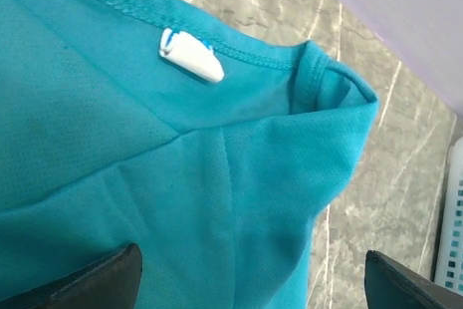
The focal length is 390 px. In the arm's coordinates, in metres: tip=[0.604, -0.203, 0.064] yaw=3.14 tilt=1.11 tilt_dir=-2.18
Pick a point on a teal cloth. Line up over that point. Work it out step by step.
Teal cloth: pixel (90, 148)
Spot straight below the gripper: (204, 249)
Offset right in the image ≈ -0.046 m
Offset up in the image ≈ 0.040 m
Image right, in the arm's axes = (cos(yaw), sin(yaw)) = (cos(3.14), sin(3.14)) = (-1.000, 0.002)
Image up, in the arm's axes = (-sin(yaw), cos(yaw)) = (-0.002, -1.000)
Move = offset right × image right + offset up × image up = -0.046 × (-1.000, 0.002) + 0.040 × (-0.002, -1.000) = (0.046, -0.040) m
Goal = tip + move = (0.604, -0.203) + (0.046, -0.040) = (0.650, -0.243) m
Length of the move = √(0.046² + (-0.040)²) = 0.061 m
Lined up before moving (within 0.02 m)? 0.061 ≥ 0.02, so no
